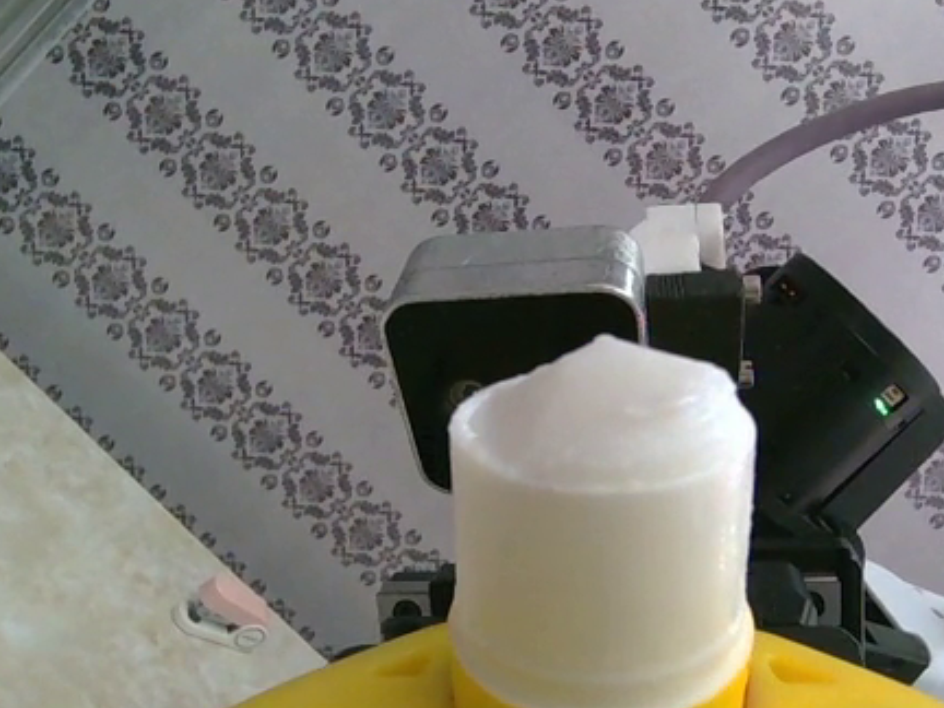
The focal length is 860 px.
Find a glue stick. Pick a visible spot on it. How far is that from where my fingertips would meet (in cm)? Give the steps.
Where the fingertips would meet: pixel (598, 674), depth ≈ 9.4 cm
Glue stick: pixel (602, 632), depth ≈ 6.1 cm
Forward = object depth - fingertip depth = 6.1 - 9.4 = -3.3 cm
Right of the fingertips ≈ 0.0 cm
Down from the fingertips ≈ -1.5 cm
Distance = sqrt(forward^2 + right^2 + down^2) = sqrt((-3.3)^2 + 0.0^2 + (-1.5)^2) = 3.6 cm
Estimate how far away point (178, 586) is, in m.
0.62
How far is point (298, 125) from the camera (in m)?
0.68
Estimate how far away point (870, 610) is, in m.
0.31
